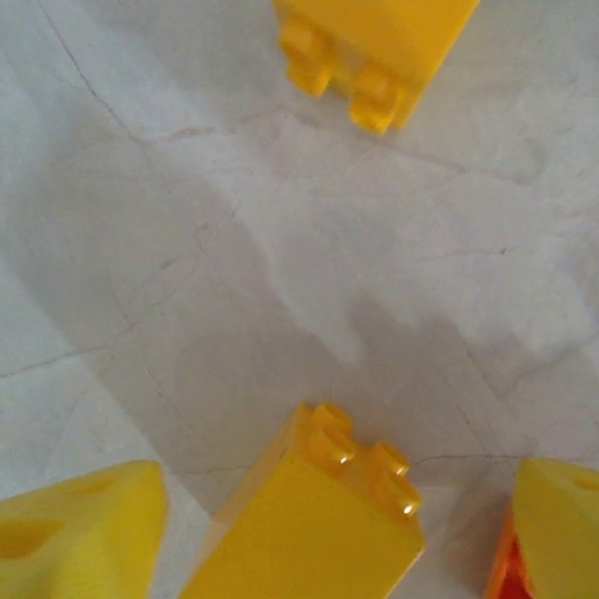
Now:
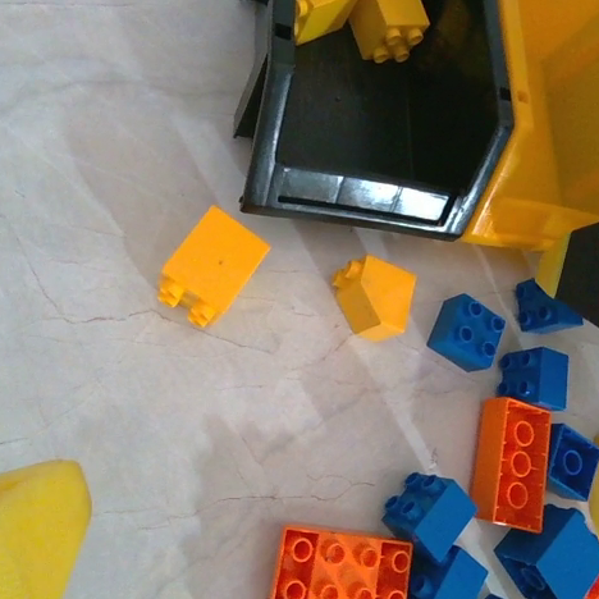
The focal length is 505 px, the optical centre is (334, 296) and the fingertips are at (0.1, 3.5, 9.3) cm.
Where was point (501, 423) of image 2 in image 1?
out of view
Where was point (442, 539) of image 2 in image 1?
out of view
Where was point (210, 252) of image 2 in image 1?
out of view
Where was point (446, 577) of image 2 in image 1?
out of view
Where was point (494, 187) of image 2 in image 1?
out of view
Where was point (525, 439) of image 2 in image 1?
out of view
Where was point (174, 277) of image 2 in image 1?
[307, 10]
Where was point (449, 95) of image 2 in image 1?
out of view
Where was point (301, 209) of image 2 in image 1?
out of view
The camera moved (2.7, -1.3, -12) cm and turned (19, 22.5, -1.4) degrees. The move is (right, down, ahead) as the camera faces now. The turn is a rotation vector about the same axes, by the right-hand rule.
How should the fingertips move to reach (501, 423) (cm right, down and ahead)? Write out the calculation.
Match in image 1: out of view, so can't triangulate
Estimated depth ≈ 26.6 cm
Right of the camera = (x − centre x) × depth ÷ focal length = (501 − 334) × 26.6 ÷ 505 = 8.8 cm
Down from the camera = (y − centre y) × depth ÷ focal length = (423 − 296) × 26.6 ÷ 505 = 6.7 cm
From the fingertips = (right, down, depth) − fingertips = (8.8, 6.7, 26.6) − (0.1, 3.5, 9.3) = (8.7, 3.2, 17.3) cm
Would the fingertips close on that exact spot? no
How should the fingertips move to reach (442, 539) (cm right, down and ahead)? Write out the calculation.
Match in image 1: out of view, so can't triangulate
Estimated depth ≈ 22.6 cm
Right of the camera = (x − centre x) × depth ÷ focal length = (442 − 334) × 22.6 ÷ 505 = 4.8 cm
Down from the camera = (y − centre y) × depth ÷ focal length = (539 − 296) × 22.6 ÷ 505 = 10.9 cm
From the fingertips = (right, down, depth) − fingertips = (4.8, 10.9, 22.6) − (0.1, 3.5, 9.3) = (4.7, 7.4, 13.3) cm
Would the fingertips close on that exact spot? no
